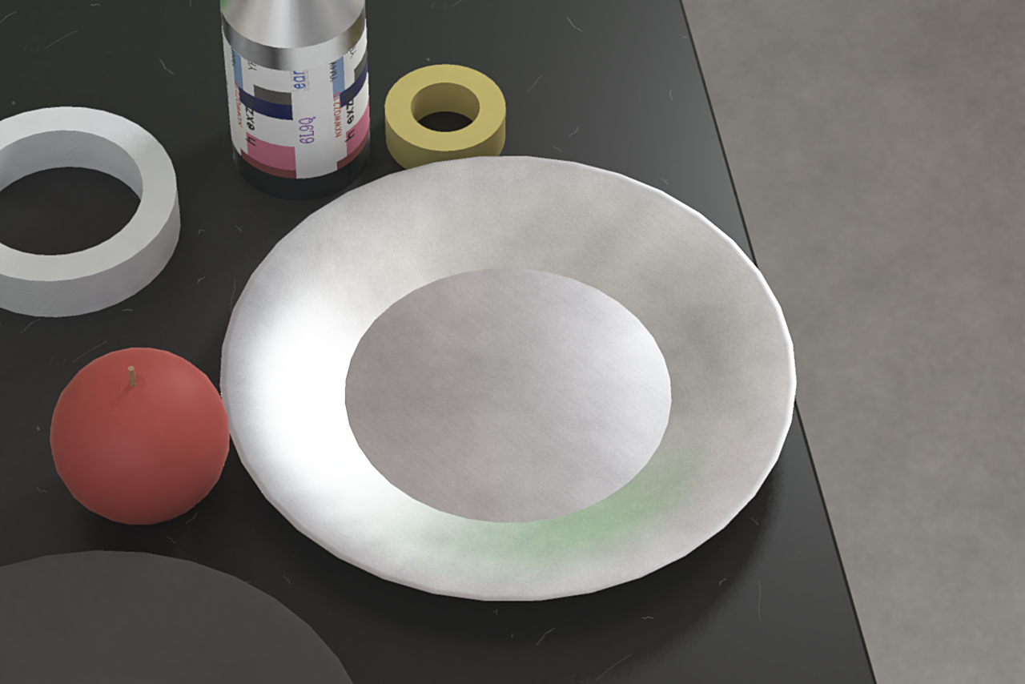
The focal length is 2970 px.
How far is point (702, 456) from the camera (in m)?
1.245
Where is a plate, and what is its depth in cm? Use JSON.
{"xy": [508, 378], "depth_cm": 128.1}
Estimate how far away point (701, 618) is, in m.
1.206
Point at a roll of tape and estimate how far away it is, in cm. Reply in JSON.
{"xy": [113, 258], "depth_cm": 129.5}
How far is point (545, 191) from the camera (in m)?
1.334
